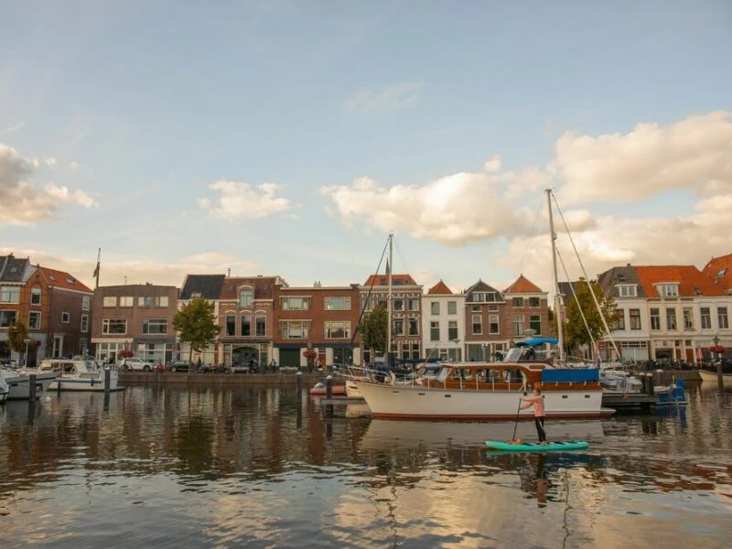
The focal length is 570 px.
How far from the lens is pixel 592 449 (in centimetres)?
2139

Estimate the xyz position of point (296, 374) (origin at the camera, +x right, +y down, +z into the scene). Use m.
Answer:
(-7.08, 10.27, 58.34)

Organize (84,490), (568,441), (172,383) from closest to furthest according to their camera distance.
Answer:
(84,490)
(568,441)
(172,383)

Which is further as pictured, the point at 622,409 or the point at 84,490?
the point at 622,409

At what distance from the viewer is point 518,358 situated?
3206 cm

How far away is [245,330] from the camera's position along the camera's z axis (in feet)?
248

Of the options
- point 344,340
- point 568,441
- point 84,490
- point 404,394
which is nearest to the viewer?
point 84,490

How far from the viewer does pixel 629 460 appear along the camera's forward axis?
1933 centimetres

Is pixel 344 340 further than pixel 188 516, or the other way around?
pixel 344 340

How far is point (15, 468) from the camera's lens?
18.4 metres

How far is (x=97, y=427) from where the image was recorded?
28375 mm

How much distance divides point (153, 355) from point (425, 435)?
196ft

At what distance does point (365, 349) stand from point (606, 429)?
4820 centimetres

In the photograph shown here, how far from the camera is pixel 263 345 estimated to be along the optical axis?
75250 millimetres

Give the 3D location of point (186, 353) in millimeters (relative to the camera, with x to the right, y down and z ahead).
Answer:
(-23746, 10453, 75188)

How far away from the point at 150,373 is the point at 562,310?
175ft

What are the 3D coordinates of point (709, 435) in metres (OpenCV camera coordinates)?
(14.99, 7.01, 24.84)

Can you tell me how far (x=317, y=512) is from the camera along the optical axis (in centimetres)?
1342

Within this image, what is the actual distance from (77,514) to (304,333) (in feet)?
204

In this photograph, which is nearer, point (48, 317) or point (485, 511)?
point (485, 511)

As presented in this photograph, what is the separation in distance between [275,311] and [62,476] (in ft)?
193

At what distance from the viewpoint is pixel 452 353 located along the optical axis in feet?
241

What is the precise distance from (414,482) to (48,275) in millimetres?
75925
